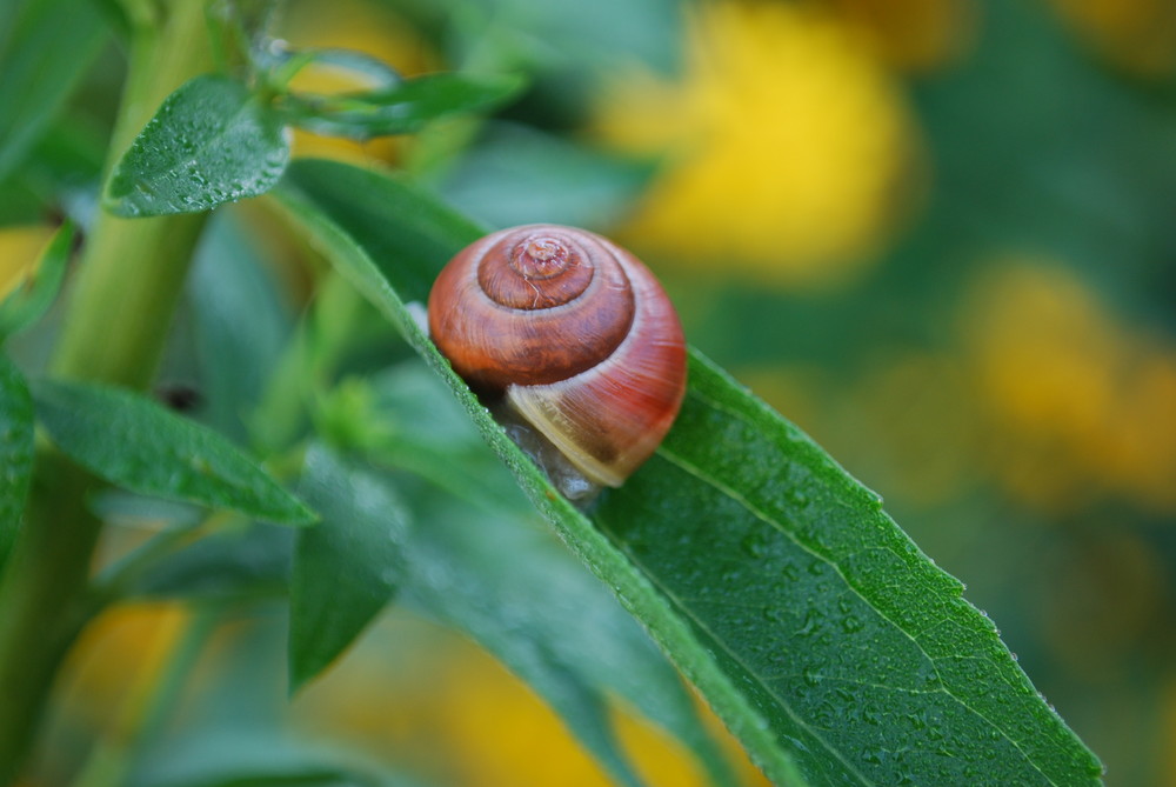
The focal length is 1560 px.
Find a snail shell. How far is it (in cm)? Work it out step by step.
Position in the image: (567, 340)
Endpoints: (461, 251), (666, 432)
Span in pixels = √((666 - 461)² + (432 - 251)²) = 273 px
Physical span ≈ 2.1 cm
Depth = focal length · physical span / span in pixels = 1560 · 2.1 / 273 = 12.0 cm
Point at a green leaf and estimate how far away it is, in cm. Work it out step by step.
Position in the image: (158, 451)
Endpoints: (33, 394), (313, 519)
Span in pixels = √((313 - 33)² + (519 - 394)²) = 307 px
Physical span ≈ 2.1 cm
Depth = focal length · physical span / span in pixels = 1560 · 2.1 / 307 = 10.7 cm
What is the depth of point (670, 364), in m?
0.115
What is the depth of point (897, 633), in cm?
10.2
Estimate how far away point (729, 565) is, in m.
0.107
